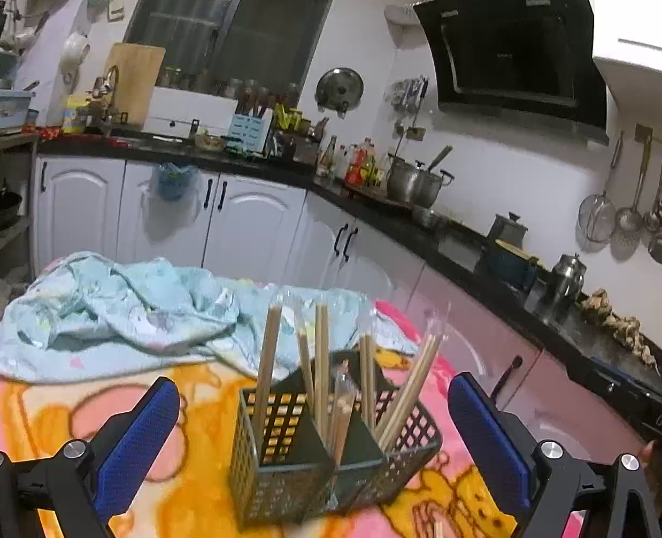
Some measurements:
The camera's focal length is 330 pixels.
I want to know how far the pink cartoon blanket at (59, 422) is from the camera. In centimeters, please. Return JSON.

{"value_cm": 23.2}

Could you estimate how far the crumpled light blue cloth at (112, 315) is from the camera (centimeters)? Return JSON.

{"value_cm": 37.9}

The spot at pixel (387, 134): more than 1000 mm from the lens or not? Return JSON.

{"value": true}

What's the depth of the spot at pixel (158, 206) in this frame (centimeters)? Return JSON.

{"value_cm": 123.5}

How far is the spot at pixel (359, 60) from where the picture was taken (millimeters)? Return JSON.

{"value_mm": 1829}

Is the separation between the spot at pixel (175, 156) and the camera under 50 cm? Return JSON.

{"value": false}

